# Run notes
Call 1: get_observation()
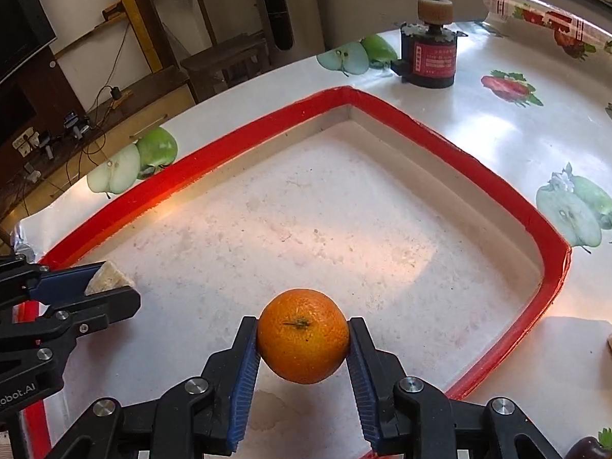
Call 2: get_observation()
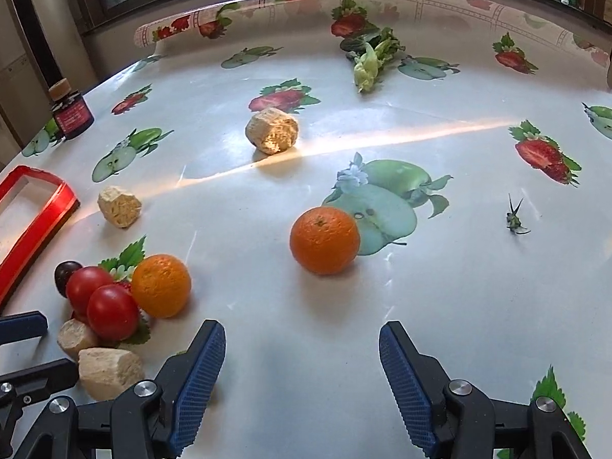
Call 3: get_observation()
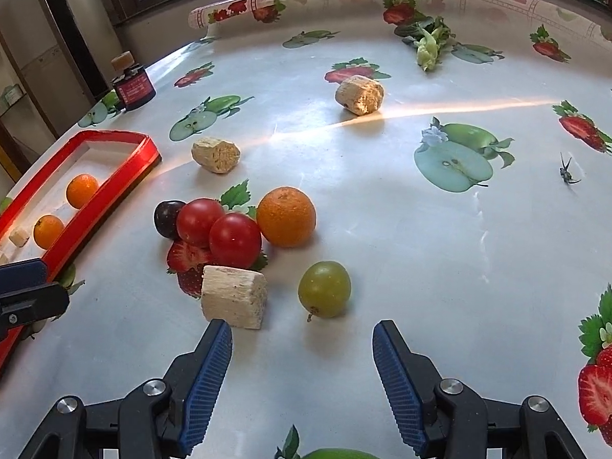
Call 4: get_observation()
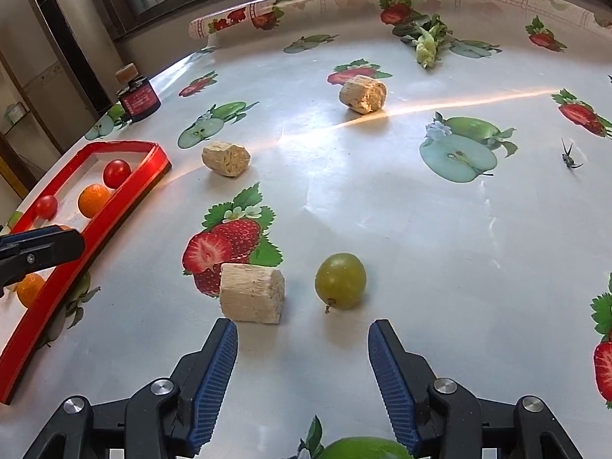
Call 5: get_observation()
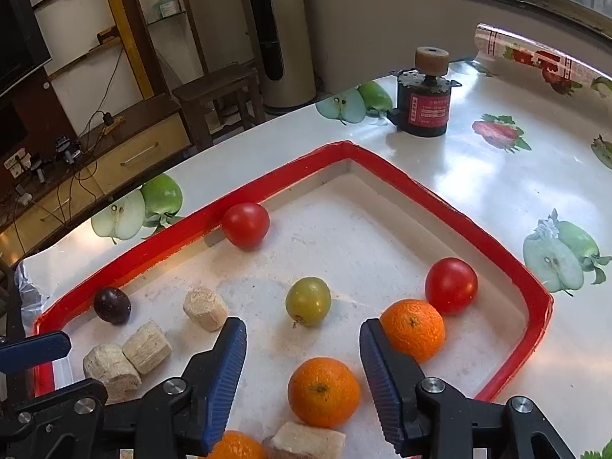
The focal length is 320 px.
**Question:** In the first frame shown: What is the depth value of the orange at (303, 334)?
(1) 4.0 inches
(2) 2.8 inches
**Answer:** (1) 4.0 inches

